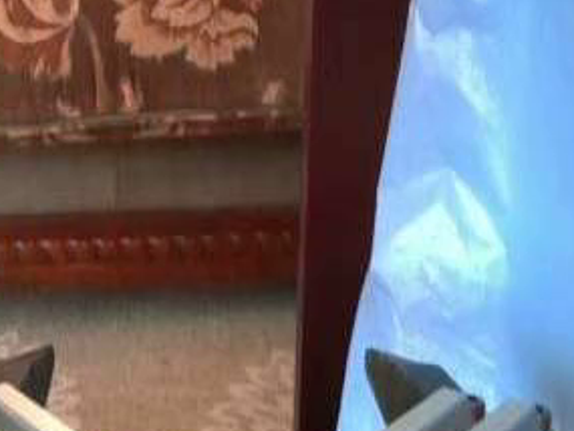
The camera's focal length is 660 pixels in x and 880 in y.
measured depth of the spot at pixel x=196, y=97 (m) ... 0.836
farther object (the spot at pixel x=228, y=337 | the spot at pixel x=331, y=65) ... spot at pixel x=228, y=337
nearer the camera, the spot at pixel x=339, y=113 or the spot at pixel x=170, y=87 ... spot at pixel x=339, y=113
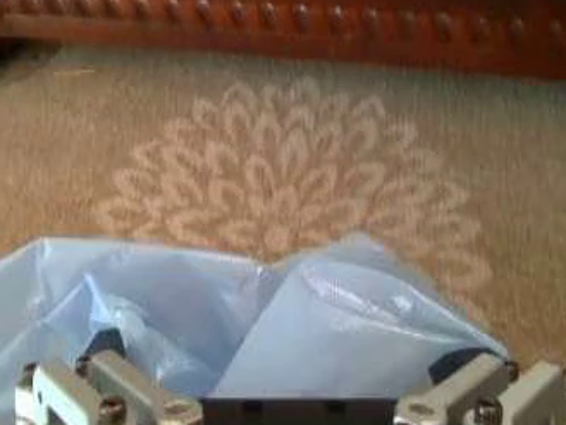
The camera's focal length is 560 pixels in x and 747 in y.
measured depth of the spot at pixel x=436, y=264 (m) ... 0.602
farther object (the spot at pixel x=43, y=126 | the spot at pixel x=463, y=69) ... spot at pixel x=43, y=126
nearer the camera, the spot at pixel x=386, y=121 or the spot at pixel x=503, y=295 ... spot at pixel x=503, y=295
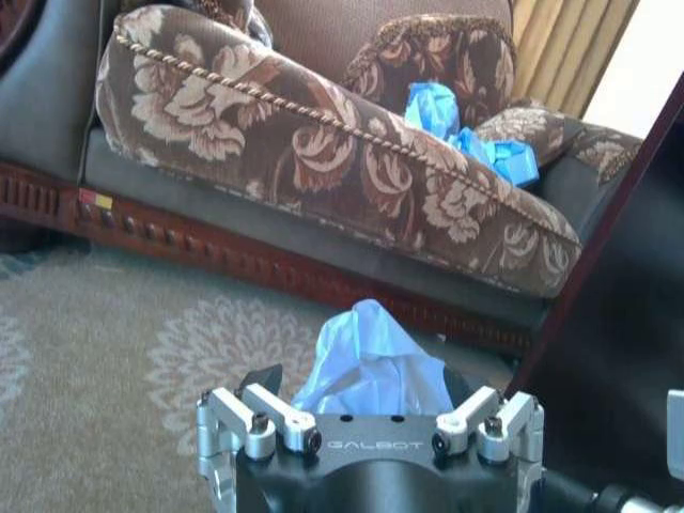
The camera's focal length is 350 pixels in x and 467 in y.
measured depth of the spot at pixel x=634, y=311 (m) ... 0.613
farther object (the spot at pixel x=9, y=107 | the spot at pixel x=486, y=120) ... spot at pixel x=486, y=120
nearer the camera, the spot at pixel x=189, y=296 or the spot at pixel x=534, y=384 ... spot at pixel x=534, y=384
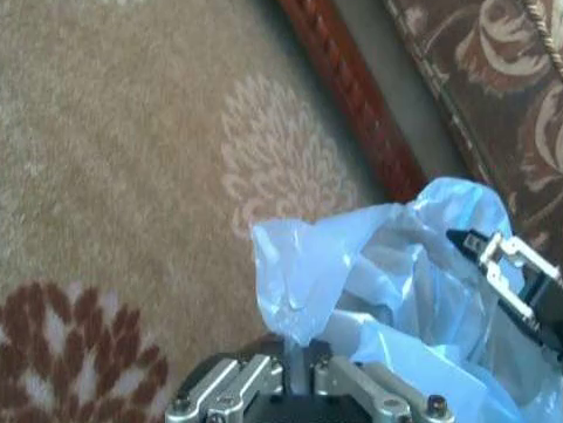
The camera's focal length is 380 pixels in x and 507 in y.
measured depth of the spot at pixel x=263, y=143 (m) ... 0.704
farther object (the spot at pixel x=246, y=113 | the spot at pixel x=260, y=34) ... spot at pixel x=260, y=34
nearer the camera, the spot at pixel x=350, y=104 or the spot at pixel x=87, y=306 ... spot at pixel x=87, y=306
